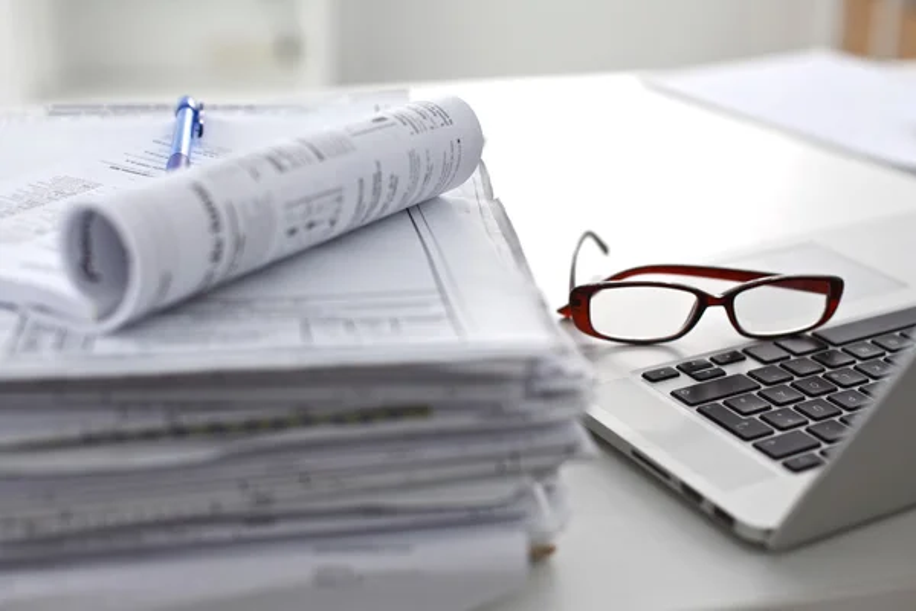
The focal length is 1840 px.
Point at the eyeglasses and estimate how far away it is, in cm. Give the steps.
Pixel: (689, 301)
Edge pixels: (561, 307), (838, 301)
Apparent span = √((838 - 561)² + (307 - 301)²) = 277 px
True span ≈ 13.0 cm
Depth = focal length × true span / apparent span = 1840 × 13.0 / 277 = 86.4 cm
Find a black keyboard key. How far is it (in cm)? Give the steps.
Pixel: (715, 390)
Edge pixels: (672, 396), (756, 382)
Apparent span = √((756 - 672)² + (396 - 382)²) = 85 px
True span ≈ 3.6 cm
Depth = focal length × true span / apparent span = 1840 × 3.6 / 85 = 77.9 cm
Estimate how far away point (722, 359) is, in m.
0.814
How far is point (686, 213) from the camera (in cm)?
107.6
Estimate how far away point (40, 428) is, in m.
0.629
